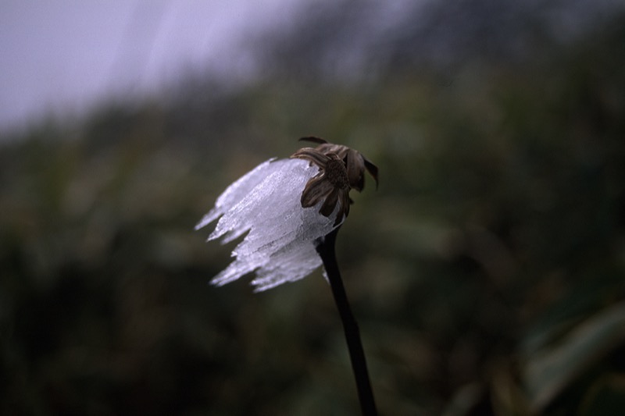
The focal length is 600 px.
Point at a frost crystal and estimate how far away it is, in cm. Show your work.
Position in the image: (270, 224)
Endpoints: (255, 289), (287, 160)
Size in the image = √((287 - 255)² + (289 - 160)²) = 133 px
Actual size ≈ 3.1 cm
Depth = focal length × actual size / size in the image = 600 × 3.1 / 133 = 14.0 cm
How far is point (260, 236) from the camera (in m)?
0.136
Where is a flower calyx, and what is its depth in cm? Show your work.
Position in the image: (333, 176)
Endpoints: (333, 144), (334, 225)
Size in the image = √((334 - 333)² + (225 - 144)²) = 81 px
Actual size ≈ 1.8 cm
Depth = focal length × actual size / size in the image = 600 × 1.8 / 81 = 13.3 cm
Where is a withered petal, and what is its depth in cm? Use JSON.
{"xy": [355, 169], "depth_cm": 13.5}
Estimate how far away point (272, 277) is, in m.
0.155
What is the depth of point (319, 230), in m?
0.134
